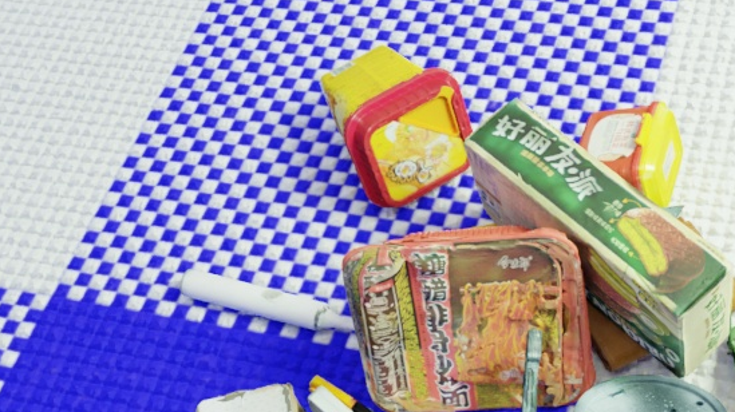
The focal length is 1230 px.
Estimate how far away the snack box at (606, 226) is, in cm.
97.9
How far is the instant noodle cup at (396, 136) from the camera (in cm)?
113.6
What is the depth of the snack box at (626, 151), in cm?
108.4
